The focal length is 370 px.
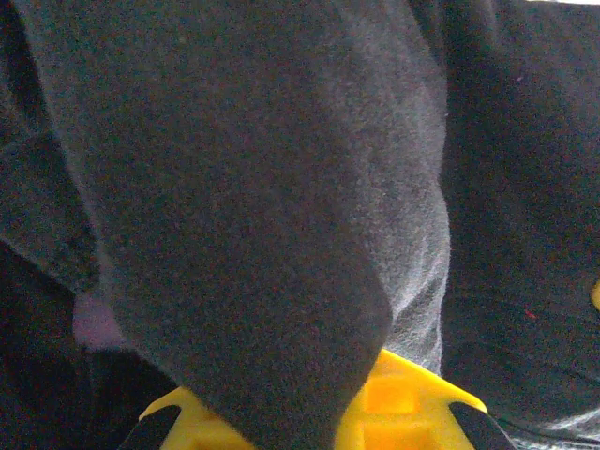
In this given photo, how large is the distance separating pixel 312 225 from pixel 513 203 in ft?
0.421

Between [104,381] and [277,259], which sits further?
[104,381]

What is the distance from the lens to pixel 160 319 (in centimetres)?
6.2

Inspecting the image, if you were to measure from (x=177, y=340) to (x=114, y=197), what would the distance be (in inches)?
1.04

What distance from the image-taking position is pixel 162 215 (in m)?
0.061

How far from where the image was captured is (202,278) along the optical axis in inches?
2.37

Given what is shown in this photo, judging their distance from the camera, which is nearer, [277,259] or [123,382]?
[277,259]

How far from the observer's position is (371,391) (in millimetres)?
68

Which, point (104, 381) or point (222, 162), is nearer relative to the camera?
point (222, 162)

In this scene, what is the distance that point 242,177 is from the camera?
6.3 centimetres

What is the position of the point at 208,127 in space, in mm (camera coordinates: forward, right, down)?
(62, -16, -16)

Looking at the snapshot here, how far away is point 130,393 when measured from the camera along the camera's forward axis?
0.199 m

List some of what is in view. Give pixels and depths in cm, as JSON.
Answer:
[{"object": "garment", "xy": [263, 187], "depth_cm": 6.4}]

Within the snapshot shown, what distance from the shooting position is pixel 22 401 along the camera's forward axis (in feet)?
0.542

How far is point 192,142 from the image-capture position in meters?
0.060

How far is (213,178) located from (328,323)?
0.031 metres

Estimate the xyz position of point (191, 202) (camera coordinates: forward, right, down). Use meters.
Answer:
(0.060, -0.019, -0.004)
